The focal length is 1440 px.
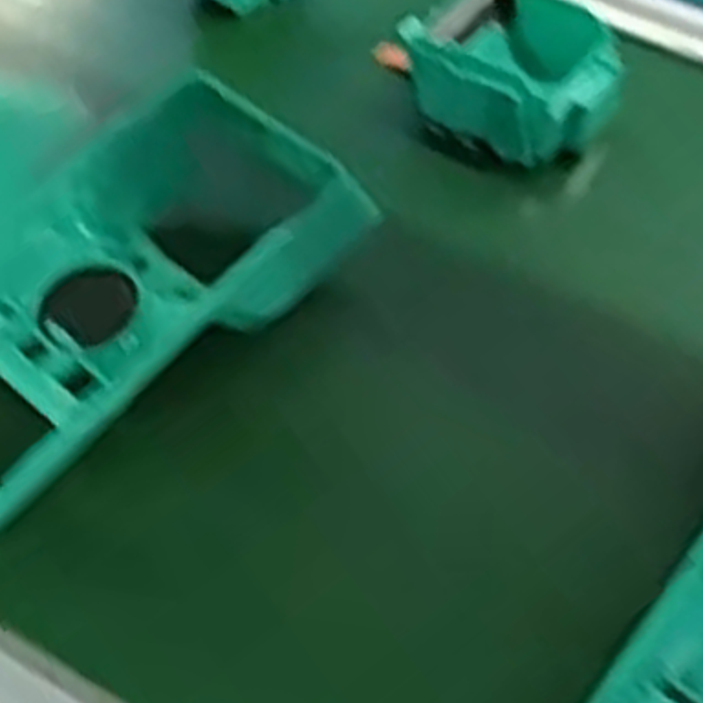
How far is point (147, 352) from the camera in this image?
0.460m

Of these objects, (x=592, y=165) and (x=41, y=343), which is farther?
(x=592, y=165)

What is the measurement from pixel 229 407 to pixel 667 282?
0.191 meters

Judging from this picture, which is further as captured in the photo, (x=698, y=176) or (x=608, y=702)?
(x=698, y=176)

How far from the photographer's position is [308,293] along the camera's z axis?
0.512 metres

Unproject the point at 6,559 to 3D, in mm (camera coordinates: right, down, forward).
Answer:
(-108, 65, 456)

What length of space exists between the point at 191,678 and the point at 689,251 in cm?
26.7

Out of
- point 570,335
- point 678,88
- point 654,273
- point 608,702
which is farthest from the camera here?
point 678,88

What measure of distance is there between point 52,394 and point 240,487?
0.222ft

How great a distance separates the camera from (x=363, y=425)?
18.90 inches

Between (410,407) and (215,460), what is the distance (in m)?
0.067

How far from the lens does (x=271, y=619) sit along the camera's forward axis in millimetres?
458

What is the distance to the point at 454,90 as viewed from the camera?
587mm

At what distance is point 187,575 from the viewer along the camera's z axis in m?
0.458

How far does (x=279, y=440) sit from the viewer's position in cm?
47.9

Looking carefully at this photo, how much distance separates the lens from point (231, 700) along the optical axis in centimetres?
45.4

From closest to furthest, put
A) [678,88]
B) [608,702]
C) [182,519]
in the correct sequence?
[608,702]
[182,519]
[678,88]

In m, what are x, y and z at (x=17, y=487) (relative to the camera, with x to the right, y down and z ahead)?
(-0.102, 0.041, 0.439)

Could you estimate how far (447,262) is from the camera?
1.753 ft

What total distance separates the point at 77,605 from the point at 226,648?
0.048 metres

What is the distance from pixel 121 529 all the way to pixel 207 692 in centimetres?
5.5

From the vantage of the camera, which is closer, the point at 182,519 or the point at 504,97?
the point at 182,519

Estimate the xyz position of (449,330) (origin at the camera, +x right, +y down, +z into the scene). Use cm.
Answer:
(3.3, -0.8, 50.5)
